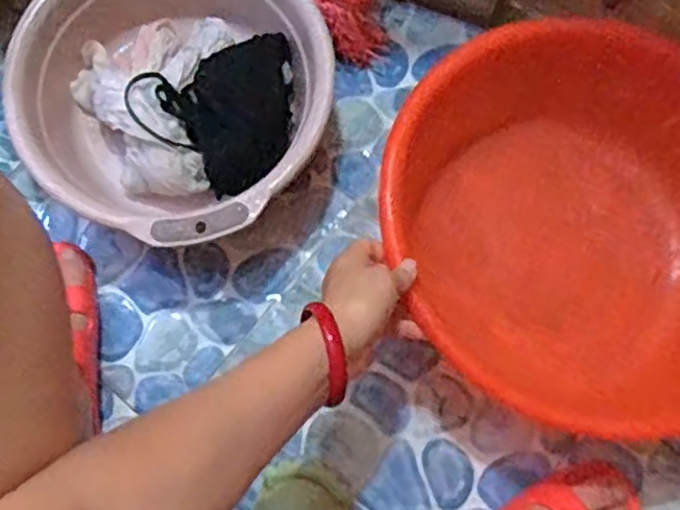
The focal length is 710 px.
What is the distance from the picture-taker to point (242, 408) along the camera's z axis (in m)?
0.409

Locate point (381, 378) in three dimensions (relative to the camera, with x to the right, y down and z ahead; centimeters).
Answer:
(3.7, 11.8, 71.1)

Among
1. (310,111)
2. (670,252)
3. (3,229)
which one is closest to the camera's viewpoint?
(3,229)

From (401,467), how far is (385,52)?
0.423 meters

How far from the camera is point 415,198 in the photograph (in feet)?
2.458

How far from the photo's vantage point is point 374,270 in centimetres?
53.5

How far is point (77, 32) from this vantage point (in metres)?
0.687

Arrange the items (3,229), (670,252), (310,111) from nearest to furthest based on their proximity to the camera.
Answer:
(3,229), (310,111), (670,252)

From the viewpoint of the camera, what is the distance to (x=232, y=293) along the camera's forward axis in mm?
719

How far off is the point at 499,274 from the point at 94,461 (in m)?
0.502

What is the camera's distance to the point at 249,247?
72.8 centimetres

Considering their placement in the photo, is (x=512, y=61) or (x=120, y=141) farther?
(x=512, y=61)

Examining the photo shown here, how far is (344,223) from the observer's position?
736 mm

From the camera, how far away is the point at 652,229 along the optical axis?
750 mm

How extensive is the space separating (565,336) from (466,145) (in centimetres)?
21.7

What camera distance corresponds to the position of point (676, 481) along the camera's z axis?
2.338 feet

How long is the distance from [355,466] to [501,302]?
21.7 cm

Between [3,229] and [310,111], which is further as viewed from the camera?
[310,111]

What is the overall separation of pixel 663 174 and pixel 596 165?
2.57 inches

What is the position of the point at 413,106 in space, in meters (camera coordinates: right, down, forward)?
(0.064, -0.133, 0.634)

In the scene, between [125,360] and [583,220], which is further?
[583,220]

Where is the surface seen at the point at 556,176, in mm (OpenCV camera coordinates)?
(226, -85, 775)

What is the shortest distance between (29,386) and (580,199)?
61.1 centimetres
